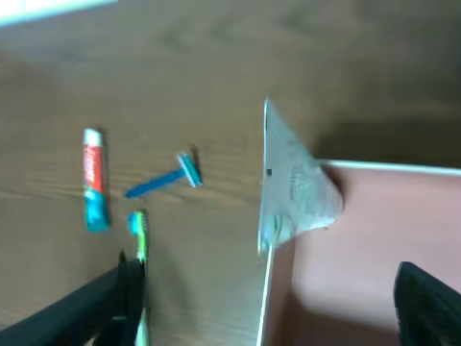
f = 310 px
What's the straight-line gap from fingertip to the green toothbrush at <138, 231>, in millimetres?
The gap from the gripper tips to the green toothbrush at <138, 231> is around 363 millimetres.

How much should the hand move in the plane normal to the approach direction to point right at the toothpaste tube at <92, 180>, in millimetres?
To center the toothpaste tube at <92, 180> on the tool axis, the gripper moves 252 millimetres left and 122 millimetres down.

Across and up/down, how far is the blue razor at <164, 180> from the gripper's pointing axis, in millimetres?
To line the gripper up with the blue razor at <164, 180> in its own frame, it should move 143 millimetres left and 114 millimetres down.

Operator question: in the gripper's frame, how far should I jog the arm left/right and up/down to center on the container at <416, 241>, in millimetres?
The in-plane displacement from the gripper axis to the container at <416, 241> amounts to 149 millimetres right and 125 millimetres down.

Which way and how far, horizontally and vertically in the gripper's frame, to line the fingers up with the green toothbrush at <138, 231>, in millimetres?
The alignment correction needed for the green toothbrush at <138, 231> in the gripper frame is 174 millimetres left and 171 millimetres down.

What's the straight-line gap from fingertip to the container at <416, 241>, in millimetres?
The gap from the gripper tips to the container at <416, 241> is around 271 millimetres.

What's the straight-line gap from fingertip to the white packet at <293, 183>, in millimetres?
The gap from the gripper tips to the white packet at <293, 183> is around 101 millimetres.

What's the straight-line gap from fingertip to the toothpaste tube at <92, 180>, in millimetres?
The gap from the gripper tips to the toothpaste tube at <92, 180> is around 426 millimetres.

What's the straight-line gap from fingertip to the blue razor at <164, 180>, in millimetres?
The gap from the gripper tips to the blue razor at <164, 180> is around 356 millimetres.

